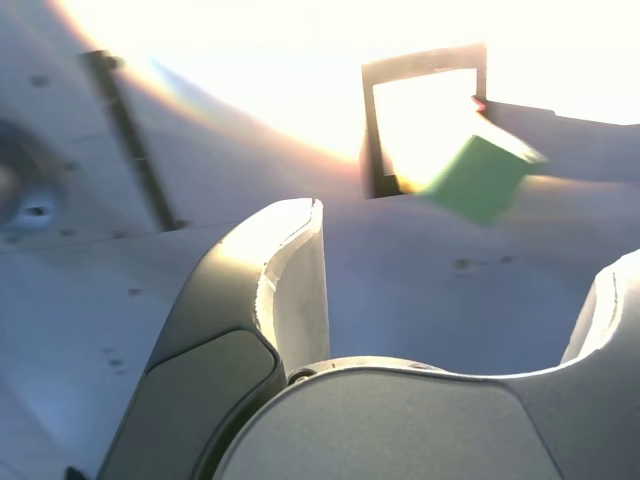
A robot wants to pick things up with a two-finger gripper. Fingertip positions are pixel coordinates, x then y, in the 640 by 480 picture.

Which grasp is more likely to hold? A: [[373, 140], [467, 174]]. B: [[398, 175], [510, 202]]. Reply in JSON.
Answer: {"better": "B", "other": "finger_hits_object"}

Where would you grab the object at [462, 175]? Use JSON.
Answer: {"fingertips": [[434, 214], [520, 121]]}

